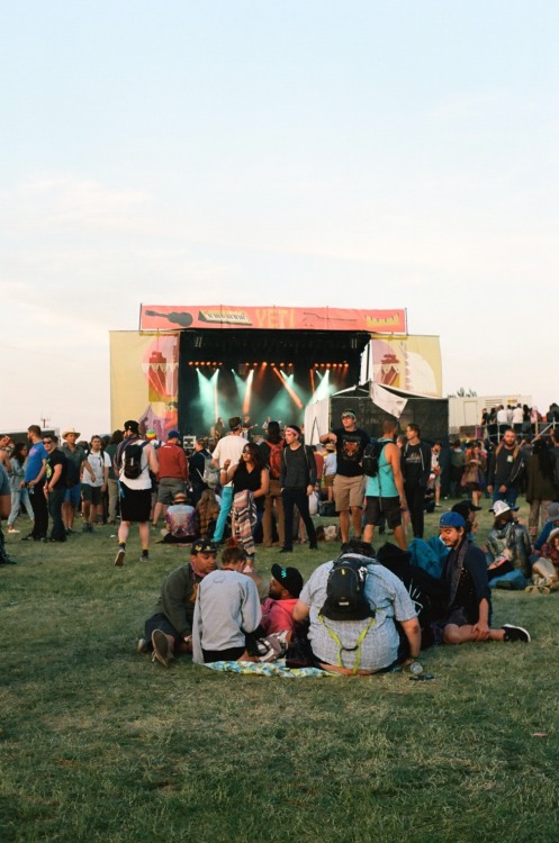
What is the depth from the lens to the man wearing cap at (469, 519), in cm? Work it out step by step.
Opposite edges: (453, 505), (474, 539)
True size parallel to the image plane ≈ 35.6 cm
Size in the image = √((474 - 453)² + (539 - 505)²) = 40 px
Focal length ≈ 1070 px
Depth = focal length · true size / size in the image = 1070 · 35.6 / 40 = 952.3 cm
